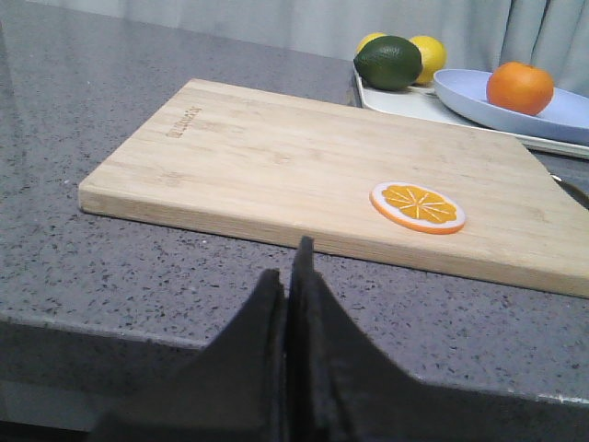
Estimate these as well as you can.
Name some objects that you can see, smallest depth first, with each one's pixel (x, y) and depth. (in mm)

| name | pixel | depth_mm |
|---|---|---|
| orange slice | [420, 208] | 278 |
| wooden cutting board | [225, 159] | 303 |
| orange fruit | [519, 87] | 528 |
| green avocado | [386, 63] | 561 |
| white cutting board | [416, 101] | 576 |
| light blue plate | [566, 118] | 599 |
| yellow lemon | [433, 52] | 623 |

